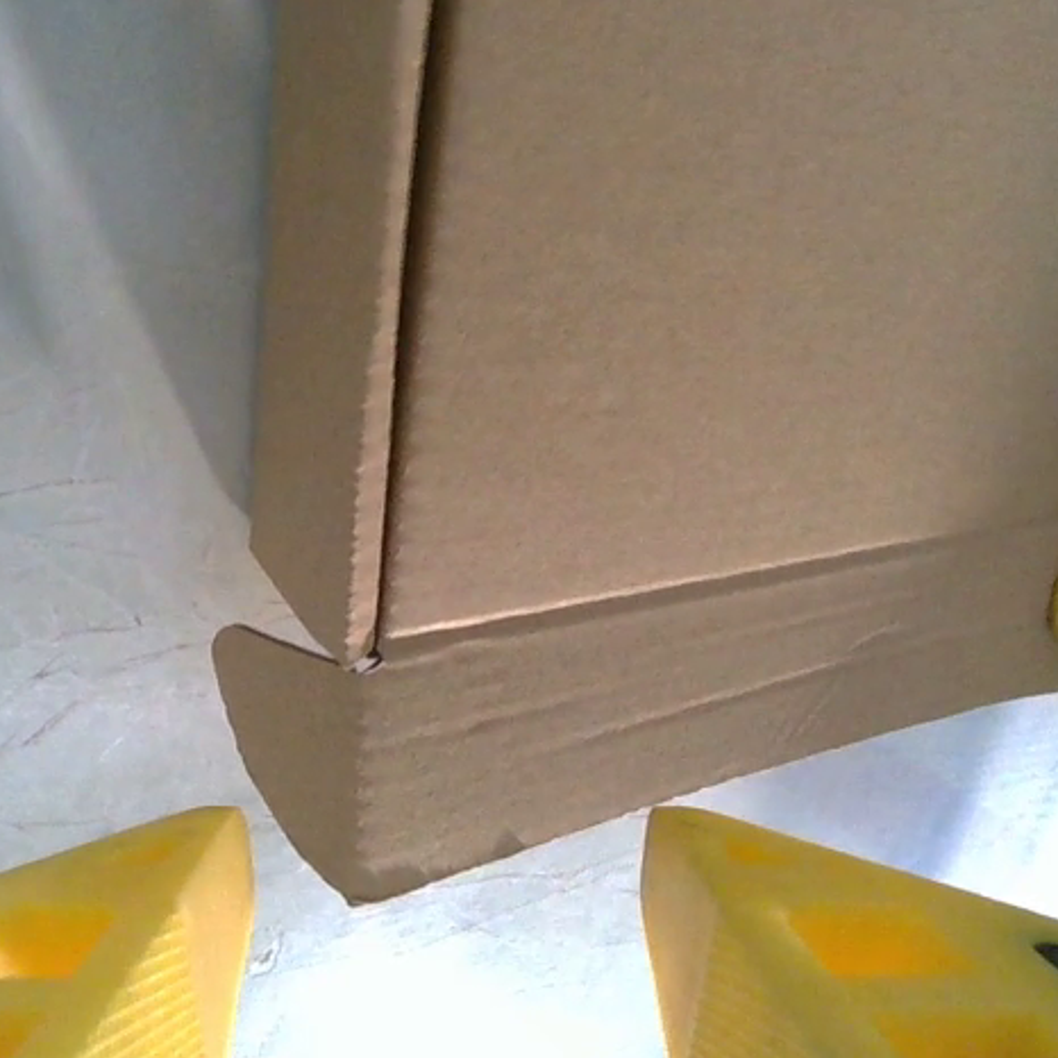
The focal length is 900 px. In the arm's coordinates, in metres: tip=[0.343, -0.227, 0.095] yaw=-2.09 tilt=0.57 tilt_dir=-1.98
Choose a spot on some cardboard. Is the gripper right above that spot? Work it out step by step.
Cardboard: pixel (714, 332)
Where the gripper would land: (204, 582)
Error right in the image ≈ 0.066 m
Error up in the image ≈ 0.044 m
Image right, in the arm's axes = (cos(yaw), sin(yaw)) = (cos(-2.09), sin(-2.09)) = (-0.496, -0.868)
Image up, in the arm's axes = (-sin(yaw), cos(yaw)) = (0.868, -0.496)
Move = error right × image right + error up × image up = 0.066 × (-0.496, -0.868) + 0.044 × (0.868, -0.496) = (0.005, -0.079) m
Target = tip + move = (0.343, -0.227) + (0.005, -0.079) = (0.348, -0.306) m
Distance to move = √(0.005² + (-0.079)²) = 0.079 m
Lined up (within 0.02 m)? 0.079 ≥ 0.02, so no
